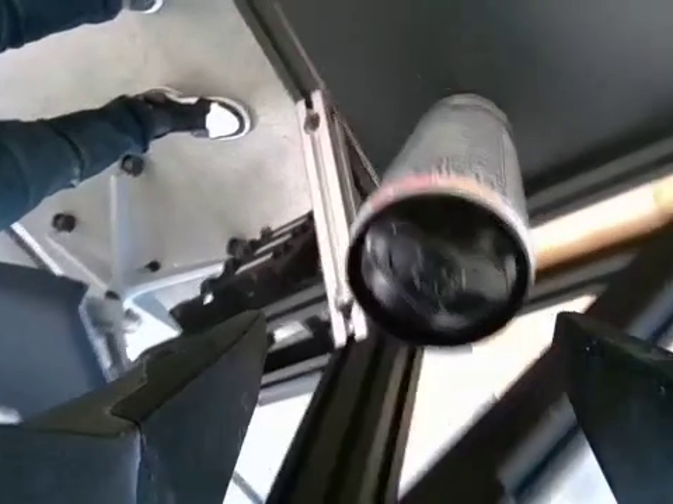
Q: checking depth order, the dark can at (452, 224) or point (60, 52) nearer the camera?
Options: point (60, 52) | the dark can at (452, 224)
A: the dark can at (452, 224)
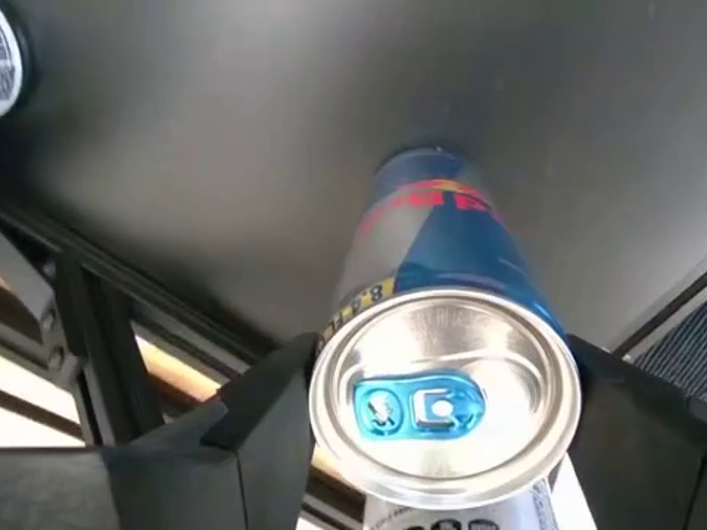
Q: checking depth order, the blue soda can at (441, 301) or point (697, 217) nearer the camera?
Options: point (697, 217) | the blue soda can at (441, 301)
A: the blue soda can at (441, 301)
